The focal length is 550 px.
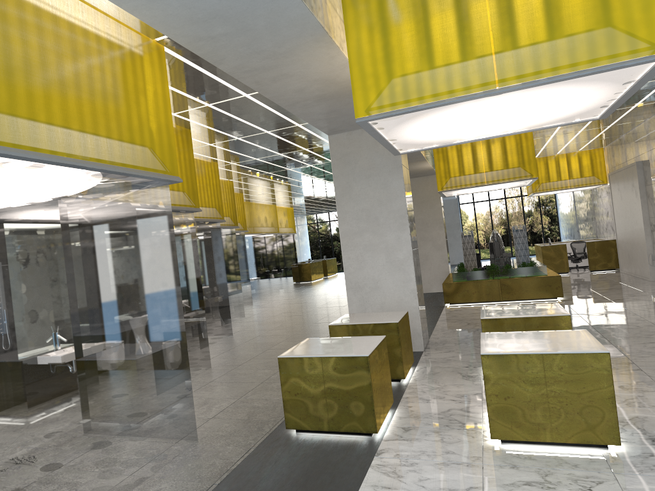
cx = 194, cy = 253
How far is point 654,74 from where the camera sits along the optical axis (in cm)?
592

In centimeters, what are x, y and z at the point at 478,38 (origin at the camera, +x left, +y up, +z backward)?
(-314, 238, -602)

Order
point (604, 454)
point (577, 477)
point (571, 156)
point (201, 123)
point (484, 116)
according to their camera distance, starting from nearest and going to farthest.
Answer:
point (577, 477), point (604, 454), point (484, 116), point (201, 123), point (571, 156)

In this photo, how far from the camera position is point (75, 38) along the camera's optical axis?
6330 millimetres

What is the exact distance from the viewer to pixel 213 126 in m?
13.5

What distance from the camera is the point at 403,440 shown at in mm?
7195

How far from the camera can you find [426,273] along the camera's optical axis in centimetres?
2528

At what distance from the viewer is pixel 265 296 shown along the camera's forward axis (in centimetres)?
3359

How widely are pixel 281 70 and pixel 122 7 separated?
325 cm

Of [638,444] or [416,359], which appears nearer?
[638,444]

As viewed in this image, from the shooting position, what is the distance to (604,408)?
20.1ft

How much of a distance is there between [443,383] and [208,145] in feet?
29.4

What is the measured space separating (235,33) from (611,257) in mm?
27357

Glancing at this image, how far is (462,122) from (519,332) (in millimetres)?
3057

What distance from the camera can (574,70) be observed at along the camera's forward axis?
563 centimetres

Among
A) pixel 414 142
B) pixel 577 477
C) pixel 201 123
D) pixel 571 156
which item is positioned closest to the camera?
pixel 577 477

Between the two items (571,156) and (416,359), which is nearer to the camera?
(416,359)

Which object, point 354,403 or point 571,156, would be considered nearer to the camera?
point 354,403

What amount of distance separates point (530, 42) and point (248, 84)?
4.00m

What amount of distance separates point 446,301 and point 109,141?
16.9m

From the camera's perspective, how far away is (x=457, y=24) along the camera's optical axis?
20.1 feet

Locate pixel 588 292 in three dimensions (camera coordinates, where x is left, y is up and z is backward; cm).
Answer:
(-1403, -138, -1945)

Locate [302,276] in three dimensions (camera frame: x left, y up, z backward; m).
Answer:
(-8.45, -1.79, -42.99)
